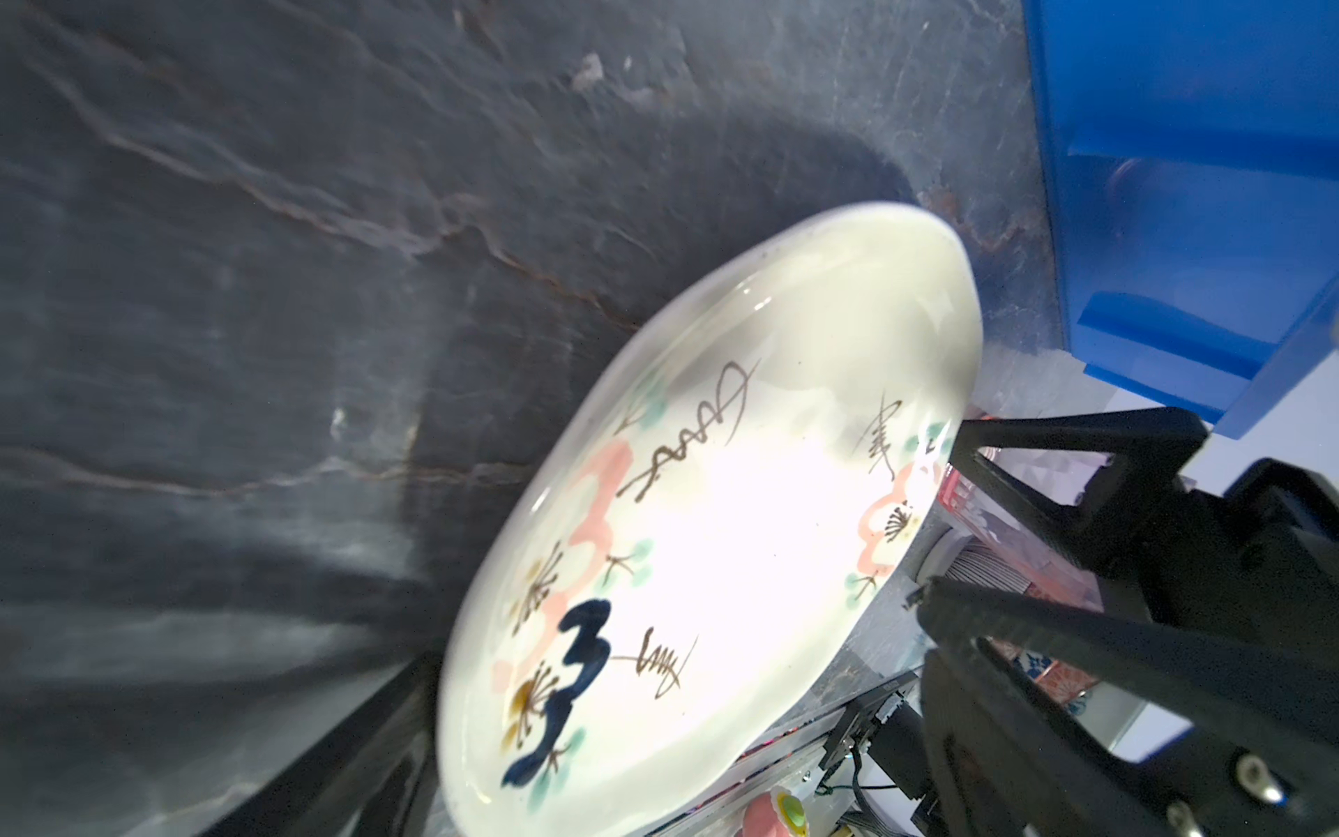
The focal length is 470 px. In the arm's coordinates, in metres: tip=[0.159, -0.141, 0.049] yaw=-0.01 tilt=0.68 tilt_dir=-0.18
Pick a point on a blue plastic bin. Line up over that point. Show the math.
Blue plastic bin: at (1188, 97)
Spot straight below the gripper: (601, 588)
Error right in the picture ≈ 0.164 m
Error up in the picture ≈ 0.093 m
Picture right, in the arm's axes = (cos(yaw), sin(yaw)) = (cos(-0.01), sin(-0.01)) = (1.000, -0.010)
Picture up, in the arm's axes = (-sin(yaw), cos(yaw)) = (0.010, 1.000)
Move = error right × picture right + error up × picture up = 0.164 × (1.000, -0.010) + 0.093 × (0.010, 1.000) = (0.165, 0.091) m
Target = tip + move = (0.159, -0.141) + (0.165, 0.091) = (0.324, -0.050) m
Distance to move = √(0.165² + 0.091²) = 0.188 m
Lined up already (within 0.02 m)? 0.188 ≥ 0.02, so no
